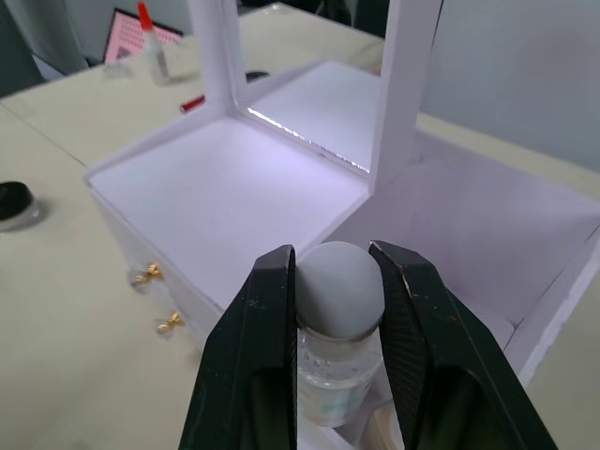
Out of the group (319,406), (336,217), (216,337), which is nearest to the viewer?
(216,337)

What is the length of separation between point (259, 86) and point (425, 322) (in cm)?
30.7

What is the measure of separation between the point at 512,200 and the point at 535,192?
0.048 feet

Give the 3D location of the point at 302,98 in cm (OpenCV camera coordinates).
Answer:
(0.1, -10.7, 32.8)

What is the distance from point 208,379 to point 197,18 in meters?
0.259

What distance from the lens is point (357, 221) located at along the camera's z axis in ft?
0.751

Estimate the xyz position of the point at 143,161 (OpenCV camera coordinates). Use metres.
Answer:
(-0.114, -0.042, 0.269)

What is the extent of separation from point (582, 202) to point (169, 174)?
0.259 metres

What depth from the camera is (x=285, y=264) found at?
0.082 meters

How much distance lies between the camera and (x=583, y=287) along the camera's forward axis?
18.0cm

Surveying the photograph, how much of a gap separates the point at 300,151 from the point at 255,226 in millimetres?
82

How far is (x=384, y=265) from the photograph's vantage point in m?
0.086

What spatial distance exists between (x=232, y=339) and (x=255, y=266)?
2.1cm

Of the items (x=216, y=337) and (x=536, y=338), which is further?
(x=536, y=338)

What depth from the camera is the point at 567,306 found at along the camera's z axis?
0.568 feet

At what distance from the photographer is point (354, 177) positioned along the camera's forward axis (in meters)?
0.247

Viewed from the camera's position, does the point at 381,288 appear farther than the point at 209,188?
No

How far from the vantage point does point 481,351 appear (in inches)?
2.42

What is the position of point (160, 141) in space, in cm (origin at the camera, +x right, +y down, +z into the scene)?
(-10.7, -6.0, 28.3)

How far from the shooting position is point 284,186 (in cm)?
24.5

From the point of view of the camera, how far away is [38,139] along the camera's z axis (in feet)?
1.699

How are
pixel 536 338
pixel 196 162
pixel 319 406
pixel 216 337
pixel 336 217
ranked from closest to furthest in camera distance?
pixel 216 337 < pixel 319 406 < pixel 536 338 < pixel 336 217 < pixel 196 162

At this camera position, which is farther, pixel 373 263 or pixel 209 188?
pixel 209 188
